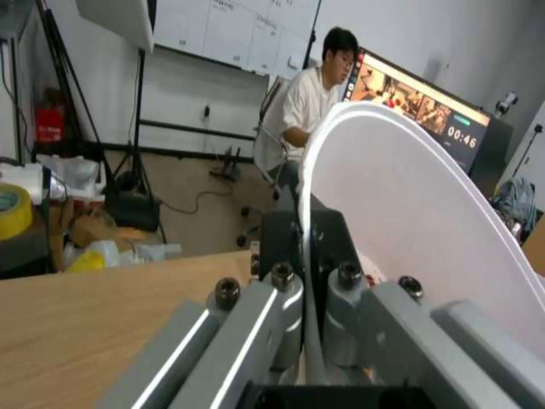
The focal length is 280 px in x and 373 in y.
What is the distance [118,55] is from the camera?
2.245m

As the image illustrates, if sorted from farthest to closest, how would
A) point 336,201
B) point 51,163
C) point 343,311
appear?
point 51,163 > point 336,201 > point 343,311

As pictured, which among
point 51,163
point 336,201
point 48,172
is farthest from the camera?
point 51,163

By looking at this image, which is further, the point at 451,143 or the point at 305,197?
the point at 451,143

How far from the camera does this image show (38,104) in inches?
79.93

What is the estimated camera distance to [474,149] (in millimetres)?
1218

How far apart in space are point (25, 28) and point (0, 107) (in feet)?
1.410

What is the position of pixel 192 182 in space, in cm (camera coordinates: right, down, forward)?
(-77.3, -15.9, 266.1)

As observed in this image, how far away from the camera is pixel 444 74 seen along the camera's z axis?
4.367m

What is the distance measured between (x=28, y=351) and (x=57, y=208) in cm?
123.1

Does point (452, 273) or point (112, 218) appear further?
point (112, 218)

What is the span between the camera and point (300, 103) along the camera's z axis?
1.917 meters

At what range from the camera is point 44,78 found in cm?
210.7

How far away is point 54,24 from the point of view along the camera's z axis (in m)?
1.892

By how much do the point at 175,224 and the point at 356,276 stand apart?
218.1 centimetres

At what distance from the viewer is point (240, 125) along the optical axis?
3114 millimetres

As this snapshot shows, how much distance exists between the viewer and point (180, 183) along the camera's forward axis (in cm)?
256.4

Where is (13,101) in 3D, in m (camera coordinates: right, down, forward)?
(-1.181, -0.347, 1.243)

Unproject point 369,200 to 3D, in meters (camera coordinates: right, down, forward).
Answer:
(0.080, -0.002, 0.225)

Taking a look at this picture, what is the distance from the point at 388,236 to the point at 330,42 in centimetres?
192.4

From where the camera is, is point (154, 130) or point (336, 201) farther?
point (154, 130)

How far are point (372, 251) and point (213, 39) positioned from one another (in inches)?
101.40

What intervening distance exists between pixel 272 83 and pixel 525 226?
319.6 cm
